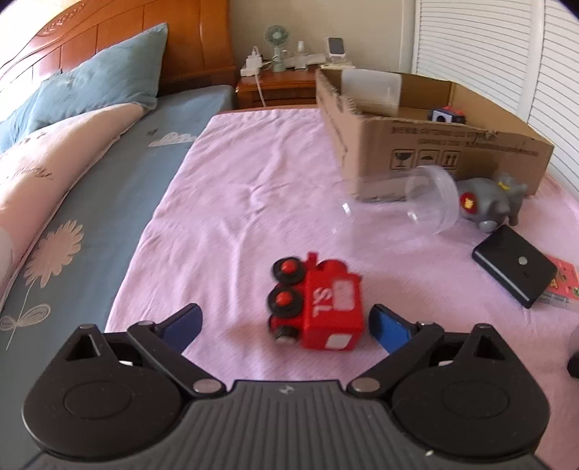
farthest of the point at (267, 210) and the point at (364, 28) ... The point at (364, 28)
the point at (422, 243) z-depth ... 189 mm
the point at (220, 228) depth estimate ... 214 mm
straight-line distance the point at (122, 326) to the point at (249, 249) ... 109 mm
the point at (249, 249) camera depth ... 196 mm
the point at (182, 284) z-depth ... 177 mm
